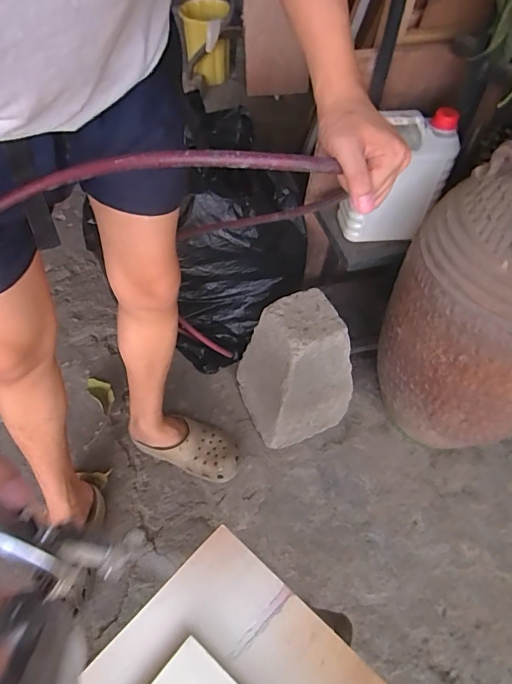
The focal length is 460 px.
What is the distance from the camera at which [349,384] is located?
959mm

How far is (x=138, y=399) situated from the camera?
887 millimetres

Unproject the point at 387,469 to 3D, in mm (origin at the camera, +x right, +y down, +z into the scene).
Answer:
(292, 285, 1012)

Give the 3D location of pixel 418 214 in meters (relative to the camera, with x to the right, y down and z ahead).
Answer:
(0.306, -0.238, 0.876)

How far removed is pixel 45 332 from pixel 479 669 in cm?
92.5

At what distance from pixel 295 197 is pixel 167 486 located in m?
0.739

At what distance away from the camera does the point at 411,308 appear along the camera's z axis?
770 millimetres

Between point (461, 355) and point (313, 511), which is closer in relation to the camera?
point (461, 355)

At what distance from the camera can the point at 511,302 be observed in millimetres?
630

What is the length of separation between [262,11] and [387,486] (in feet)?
5.782

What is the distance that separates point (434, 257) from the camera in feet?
2.322

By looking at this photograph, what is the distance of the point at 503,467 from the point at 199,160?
97.7 cm

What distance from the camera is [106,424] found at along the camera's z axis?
3.370 feet

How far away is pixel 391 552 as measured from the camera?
0.908m

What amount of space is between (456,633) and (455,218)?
739 millimetres

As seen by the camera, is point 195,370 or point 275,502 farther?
point 195,370

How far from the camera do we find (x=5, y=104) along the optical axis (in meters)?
0.292

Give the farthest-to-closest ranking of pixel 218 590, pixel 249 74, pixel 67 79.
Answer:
pixel 249 74
pixel 218 590
pixel 67 79

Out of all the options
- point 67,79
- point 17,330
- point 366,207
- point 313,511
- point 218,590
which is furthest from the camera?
point 313,511

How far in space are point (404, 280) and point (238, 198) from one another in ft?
1.312

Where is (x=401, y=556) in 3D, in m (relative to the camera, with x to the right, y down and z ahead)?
(0.290, 0.430, 0.904)

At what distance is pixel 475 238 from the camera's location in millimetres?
649

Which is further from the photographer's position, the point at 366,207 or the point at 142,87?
the point at 142,87
